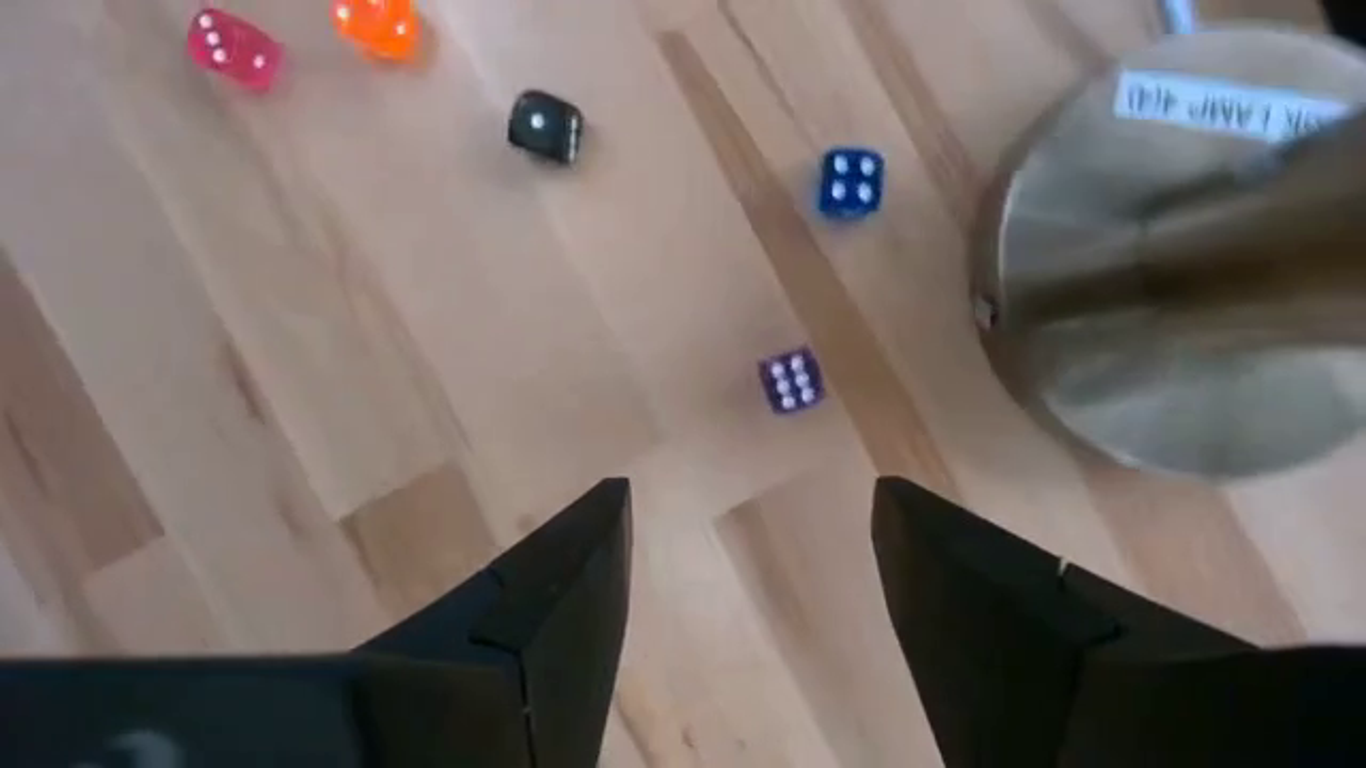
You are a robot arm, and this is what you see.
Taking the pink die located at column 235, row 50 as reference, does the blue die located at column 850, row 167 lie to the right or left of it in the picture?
right
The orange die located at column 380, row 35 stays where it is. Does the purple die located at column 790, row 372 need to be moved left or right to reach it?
left
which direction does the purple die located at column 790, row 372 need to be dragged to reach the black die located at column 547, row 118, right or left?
left
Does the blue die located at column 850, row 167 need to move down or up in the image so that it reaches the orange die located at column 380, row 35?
up
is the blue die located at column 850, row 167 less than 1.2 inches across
Yes
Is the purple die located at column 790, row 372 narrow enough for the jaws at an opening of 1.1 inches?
Yes
